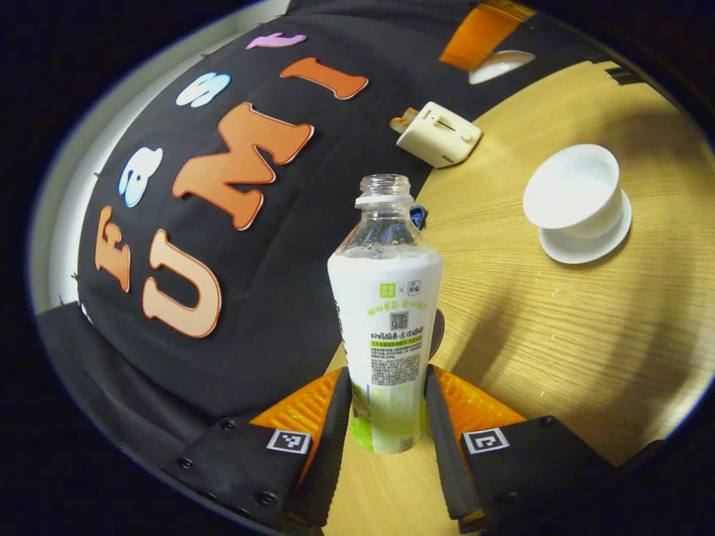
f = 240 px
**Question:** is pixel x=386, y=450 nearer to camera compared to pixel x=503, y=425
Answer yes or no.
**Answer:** No

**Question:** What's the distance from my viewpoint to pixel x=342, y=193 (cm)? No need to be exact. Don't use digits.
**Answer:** Fifty-seven centimetres

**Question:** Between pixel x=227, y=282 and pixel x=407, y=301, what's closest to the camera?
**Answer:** Pixel x=407, y=301

